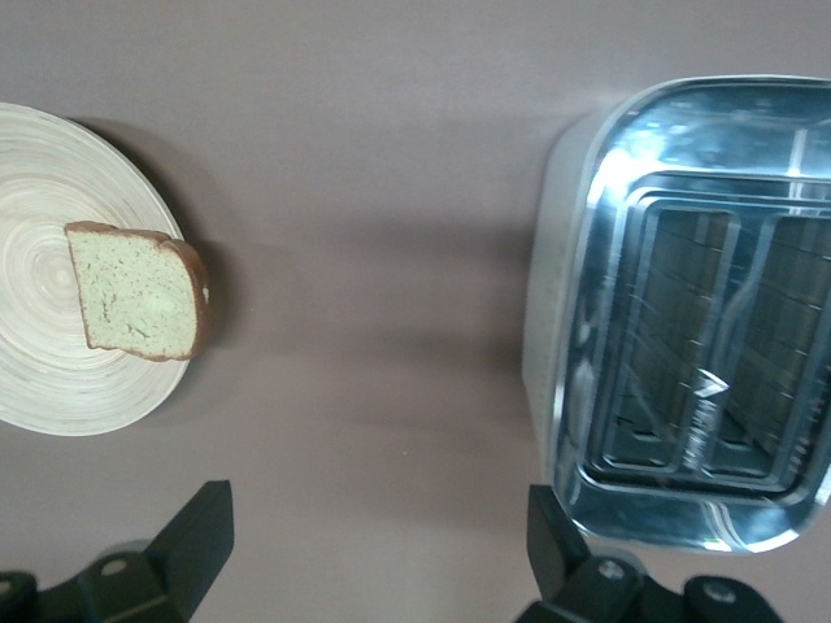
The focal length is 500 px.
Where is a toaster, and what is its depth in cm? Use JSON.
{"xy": [688, 313], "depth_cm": 26.5}
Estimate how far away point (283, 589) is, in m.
0.562
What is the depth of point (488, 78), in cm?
39.0
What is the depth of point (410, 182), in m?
0.419
